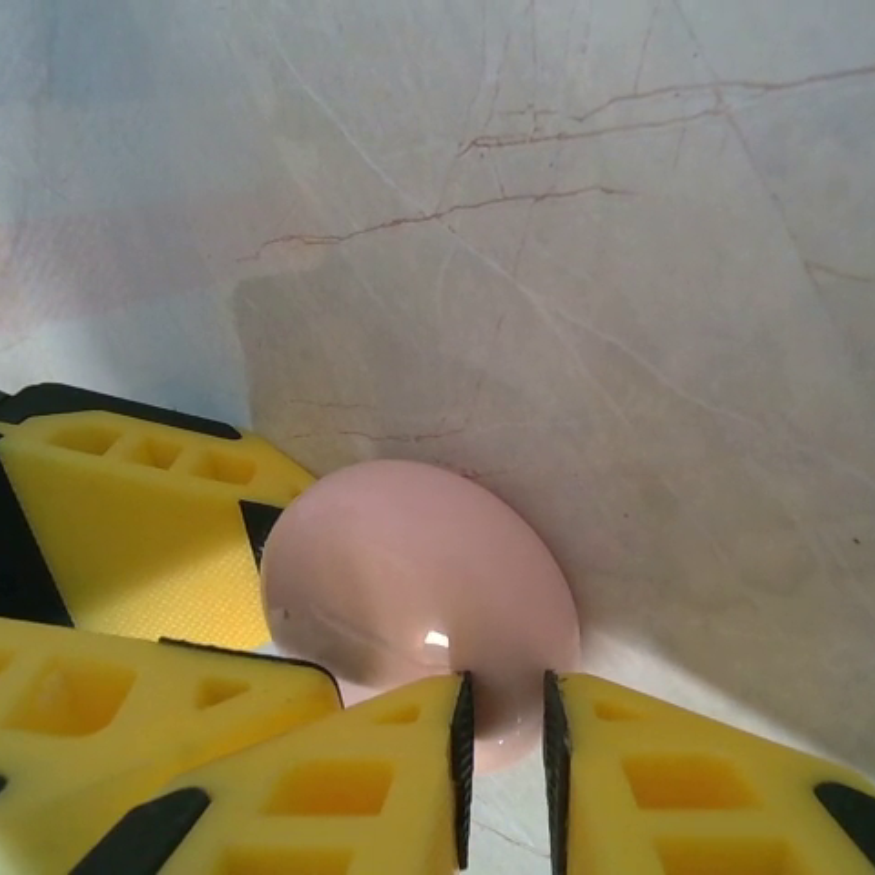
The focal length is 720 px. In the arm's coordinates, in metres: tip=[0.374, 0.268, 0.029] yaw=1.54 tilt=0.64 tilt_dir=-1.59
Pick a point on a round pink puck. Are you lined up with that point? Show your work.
Round pink puck: pixel (414, 575)
Spot straight below the gripper: (514, 703)
Gap right in the image ~ -0.014 m
Gap up in the image ~ 0.016 m
Image right, in the arm's axes = (cos(yaw), sin(yaw)) = (cos(1.54), sin(1.54)) = (0.031, 1.000)
Image up, in the arm's axes = (-sin(yaw), cos(yaw)) = (-1.000, 0.031)
Move = gap right * image right + gap up * image up = -0.014 * (0.031, 1.000) + 0.016 * (-1.000, 0.031) = (-0.016, -0.014) m
Goal = tip + move = (0.374, 0.268) + (-0.016, -0.014) = (0.358, 0.254) m
Distance to move = sqrt((-0.016)**2 + (-0.014)**2) = 0.021 m
Lined up (within 0.02 m)? 0.021 >= 0.02, so no
